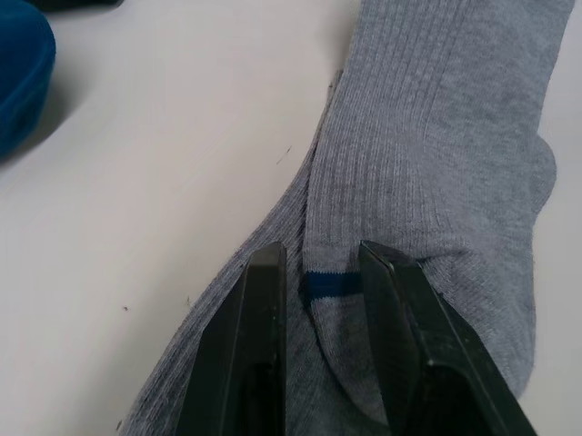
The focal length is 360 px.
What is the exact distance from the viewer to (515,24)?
131 mm

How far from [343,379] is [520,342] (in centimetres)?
4.7

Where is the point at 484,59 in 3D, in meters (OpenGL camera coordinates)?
(0.069, 0.055, -0.126)

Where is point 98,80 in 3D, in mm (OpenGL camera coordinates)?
(-82, 58, -154)

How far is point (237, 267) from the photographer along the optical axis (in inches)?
4.06

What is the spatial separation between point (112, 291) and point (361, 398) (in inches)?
2.93

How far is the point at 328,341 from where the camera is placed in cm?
9.1

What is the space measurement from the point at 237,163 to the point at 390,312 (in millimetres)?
79

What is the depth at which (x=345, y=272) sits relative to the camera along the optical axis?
98mm

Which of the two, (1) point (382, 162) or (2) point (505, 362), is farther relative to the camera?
(1) point (382, 162)

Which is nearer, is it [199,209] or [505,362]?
[505,362]

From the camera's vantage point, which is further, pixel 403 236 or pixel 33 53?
pixel 33 53

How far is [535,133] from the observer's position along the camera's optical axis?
13.1cm

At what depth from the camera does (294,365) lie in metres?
0.088

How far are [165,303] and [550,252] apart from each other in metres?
0.124

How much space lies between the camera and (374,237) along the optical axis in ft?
0.332

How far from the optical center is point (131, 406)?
0.085 meters

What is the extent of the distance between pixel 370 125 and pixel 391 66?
25mm

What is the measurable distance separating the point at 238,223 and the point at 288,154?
0.032m

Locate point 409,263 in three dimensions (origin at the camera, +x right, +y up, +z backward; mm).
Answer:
(26, -11, -77)

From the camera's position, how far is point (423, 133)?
12.2 centimetres
